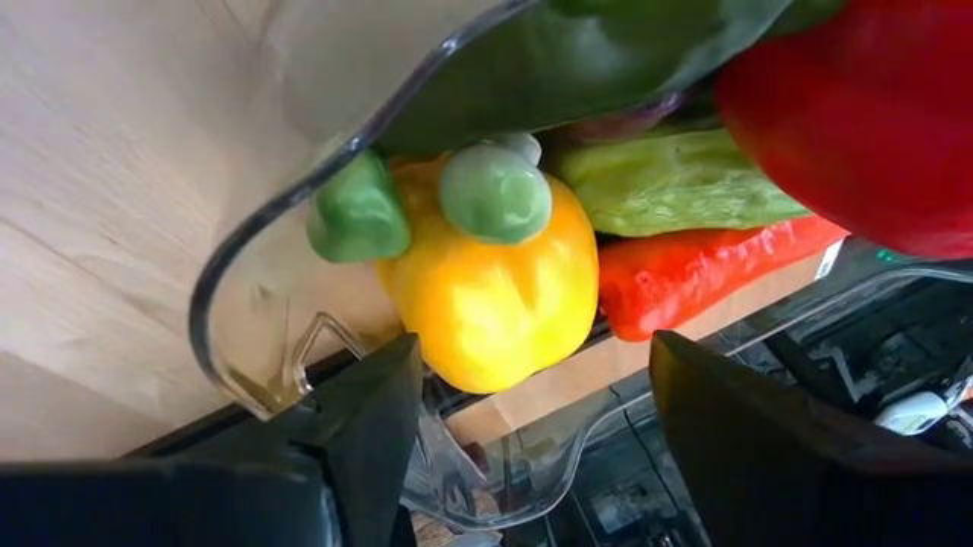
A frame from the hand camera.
Measured from the camera, the farther of the small green pepper at [359, 233] and the glossy yellow pepper at [494, 301] is the glossy yellow pepper.
The estimated width of the small green pepper at [359, 233] is 23 millimetres.
